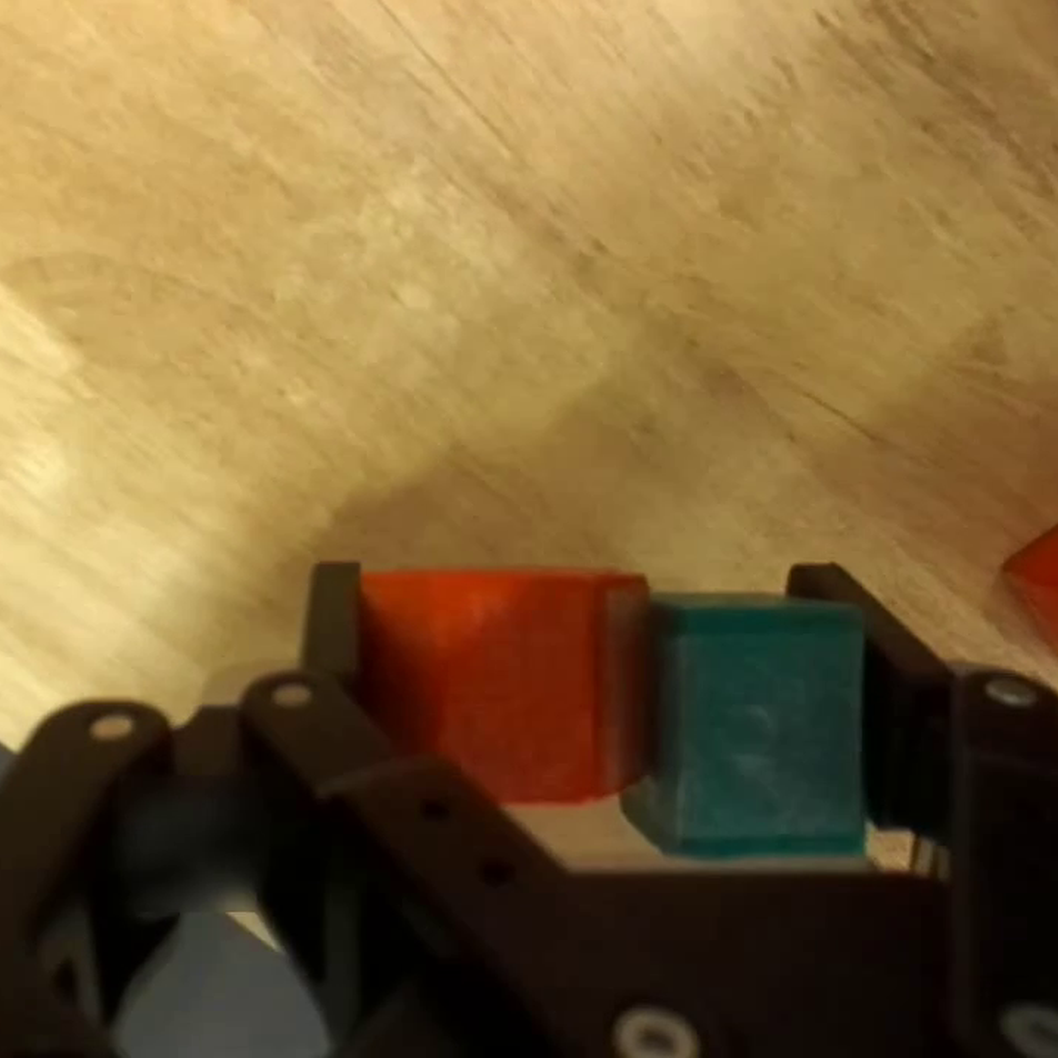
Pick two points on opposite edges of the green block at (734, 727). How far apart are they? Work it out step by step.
True size: about 2.7 cm
Opposite edges: (652, 727), (862, 727)
Apparent size = 862 - 652 = 210 px
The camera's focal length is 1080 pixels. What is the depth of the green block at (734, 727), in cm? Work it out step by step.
Distance = focal length * true size / apparent size = 1080 * 2.7 / 210 = 13.9 cm
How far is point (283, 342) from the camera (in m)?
0.20
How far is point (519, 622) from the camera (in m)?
0.15
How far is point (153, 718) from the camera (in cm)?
11.5
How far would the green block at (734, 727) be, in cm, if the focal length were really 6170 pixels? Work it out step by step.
Distance = focal length * true size / apparent size = 6170 * 2.7 / 210 = 79.3 cm
